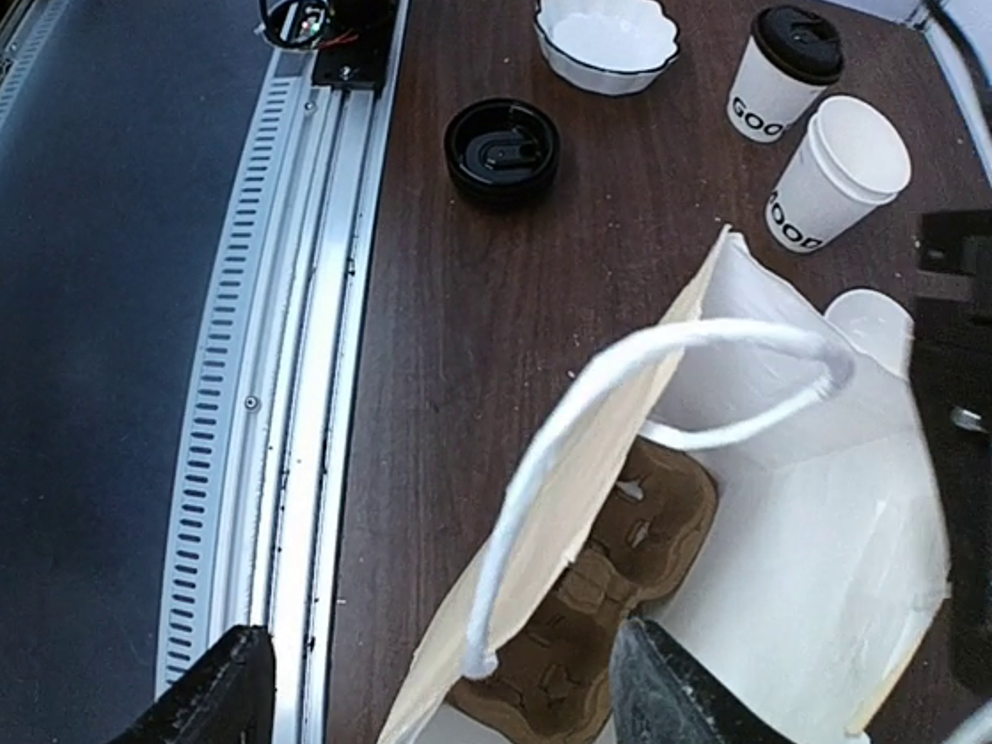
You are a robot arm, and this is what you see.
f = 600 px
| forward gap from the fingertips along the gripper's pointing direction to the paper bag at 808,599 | 77 millimetres |
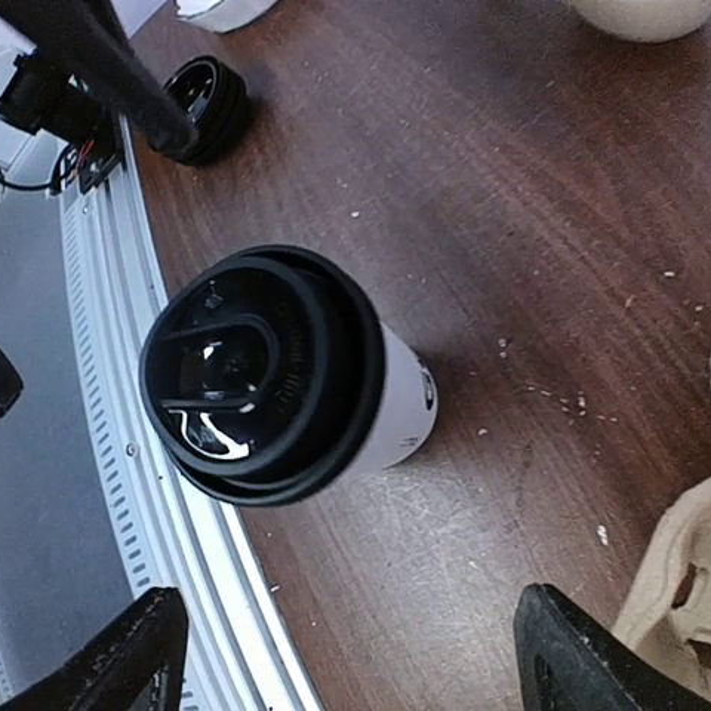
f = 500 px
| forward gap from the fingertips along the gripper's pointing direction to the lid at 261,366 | 77 millimetres |
